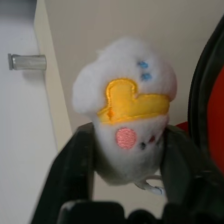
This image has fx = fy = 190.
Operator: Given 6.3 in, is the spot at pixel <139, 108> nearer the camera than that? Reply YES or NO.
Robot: YES
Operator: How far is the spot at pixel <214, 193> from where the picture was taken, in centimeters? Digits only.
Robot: 6.8
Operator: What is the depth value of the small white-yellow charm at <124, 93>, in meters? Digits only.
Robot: 0.075
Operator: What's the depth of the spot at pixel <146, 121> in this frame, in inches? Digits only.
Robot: 2.9
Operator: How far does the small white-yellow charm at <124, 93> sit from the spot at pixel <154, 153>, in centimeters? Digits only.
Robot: 2.9
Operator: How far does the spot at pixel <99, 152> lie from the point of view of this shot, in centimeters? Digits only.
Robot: 8.0
